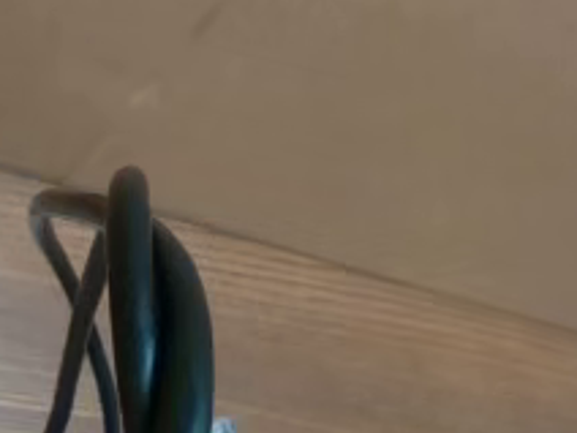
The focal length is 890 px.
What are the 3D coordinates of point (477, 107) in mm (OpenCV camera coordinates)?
(116, -69, 573)

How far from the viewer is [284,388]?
2.161ft

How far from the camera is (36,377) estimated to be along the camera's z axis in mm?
537

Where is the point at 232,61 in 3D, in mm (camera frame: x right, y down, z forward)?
(-34, -91, 514)

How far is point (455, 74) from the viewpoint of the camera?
1.783 feet

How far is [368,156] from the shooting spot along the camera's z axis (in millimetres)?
614

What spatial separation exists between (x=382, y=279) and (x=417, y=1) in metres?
0.34

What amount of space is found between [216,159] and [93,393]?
0.572 ft

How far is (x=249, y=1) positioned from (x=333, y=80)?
88 mm

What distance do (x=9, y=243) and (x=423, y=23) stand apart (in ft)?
0.96

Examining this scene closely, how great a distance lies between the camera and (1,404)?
0.52 meters

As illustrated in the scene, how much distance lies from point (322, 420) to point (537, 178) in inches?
9.22

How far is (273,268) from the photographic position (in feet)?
2.31

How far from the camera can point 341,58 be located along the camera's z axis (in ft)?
1.71

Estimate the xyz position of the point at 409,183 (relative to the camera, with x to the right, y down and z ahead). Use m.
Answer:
(0.084, -0.024, 0.650)

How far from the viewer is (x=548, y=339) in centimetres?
89.2

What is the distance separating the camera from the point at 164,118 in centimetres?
55.5
